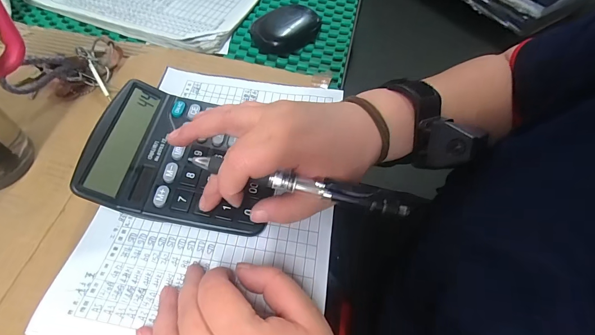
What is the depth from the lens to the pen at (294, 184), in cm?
21.6
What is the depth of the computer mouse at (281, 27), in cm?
40.8
